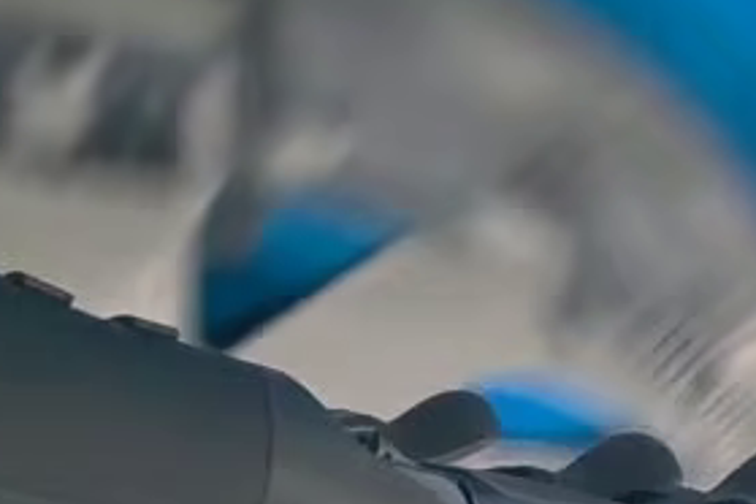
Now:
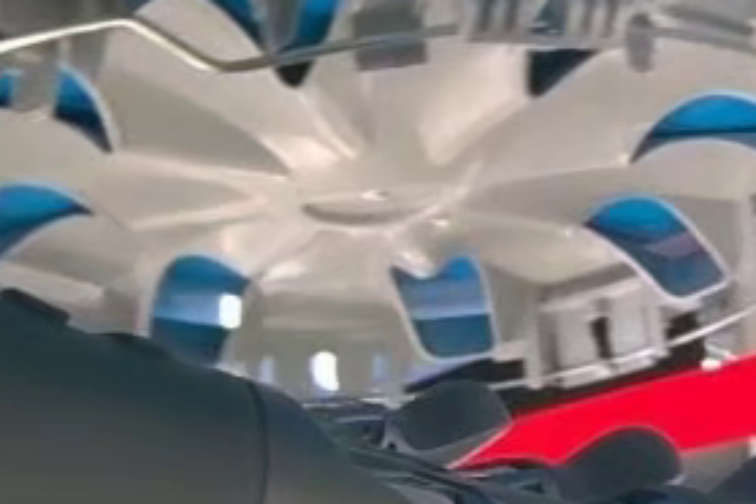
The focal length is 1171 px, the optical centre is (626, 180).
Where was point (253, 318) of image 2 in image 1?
out of view
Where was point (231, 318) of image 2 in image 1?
out of view
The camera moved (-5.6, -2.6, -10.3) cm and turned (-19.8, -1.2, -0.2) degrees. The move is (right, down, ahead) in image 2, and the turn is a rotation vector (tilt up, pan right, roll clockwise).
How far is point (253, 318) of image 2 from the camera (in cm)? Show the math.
In image 1: out of view, so can't triangulate
Estimated depth ≈ 51.0 cm
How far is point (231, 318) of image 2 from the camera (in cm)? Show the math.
In image 1: out of view, so can't triangulate
Estimated depth ≈ 50.6 cm
